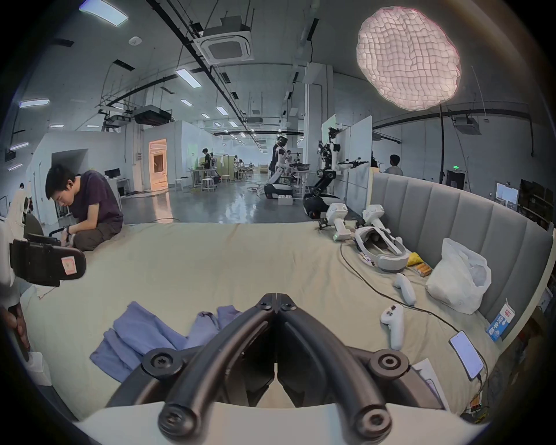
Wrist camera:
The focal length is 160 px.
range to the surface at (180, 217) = 8.9 feet
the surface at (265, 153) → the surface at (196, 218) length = 15.8 feet
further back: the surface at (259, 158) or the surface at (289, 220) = the surface at (259, 158)
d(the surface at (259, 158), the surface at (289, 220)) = 15.8 feet
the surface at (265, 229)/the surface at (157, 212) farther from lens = the surface at (157, 212)
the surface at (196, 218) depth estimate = 8.9 feet
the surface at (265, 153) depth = 21.3 feet
